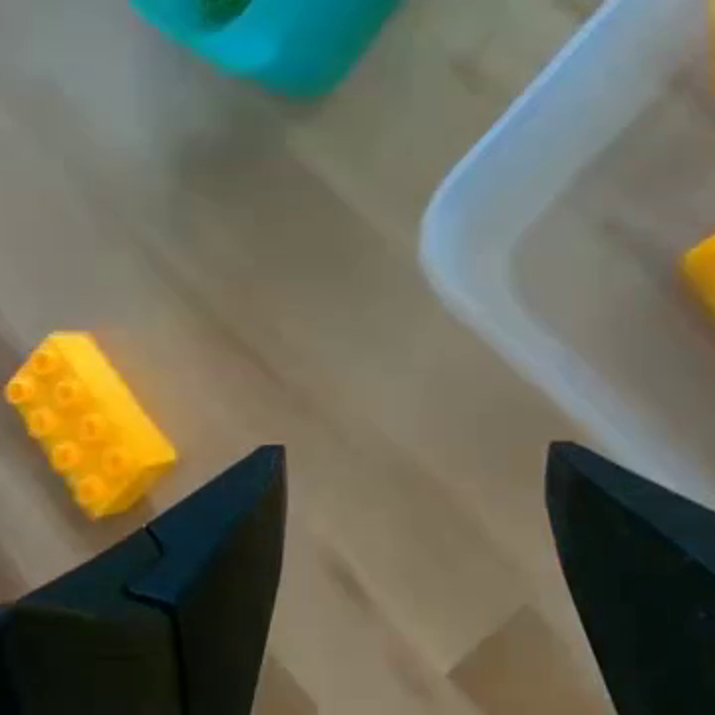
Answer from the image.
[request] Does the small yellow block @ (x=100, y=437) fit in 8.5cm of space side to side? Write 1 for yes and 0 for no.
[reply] 1
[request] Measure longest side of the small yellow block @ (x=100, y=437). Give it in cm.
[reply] Approximately 6.6cm
